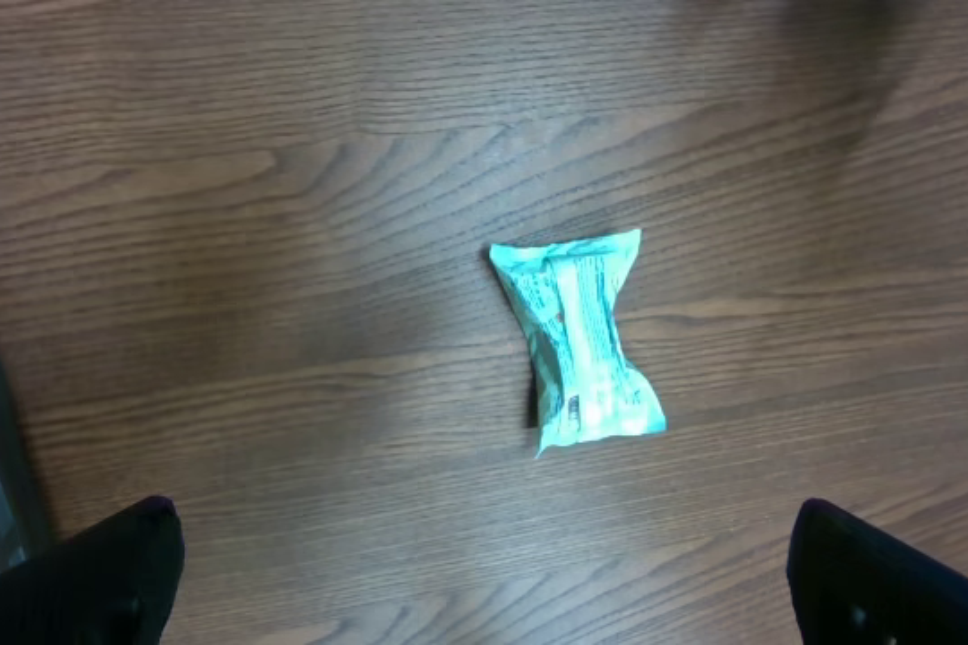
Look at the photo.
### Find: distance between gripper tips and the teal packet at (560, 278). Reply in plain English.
Around 25.3 cm, I'd say.

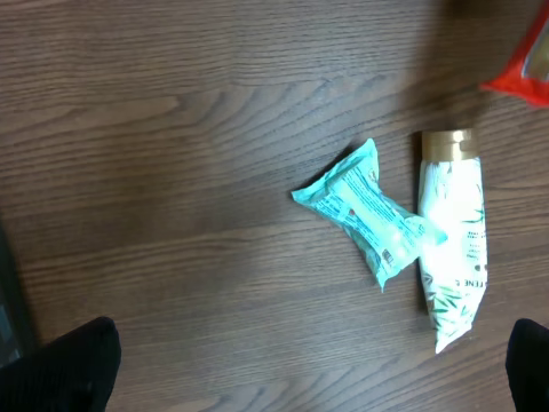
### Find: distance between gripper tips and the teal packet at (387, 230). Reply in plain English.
Around 24.3 cm, I'd say.

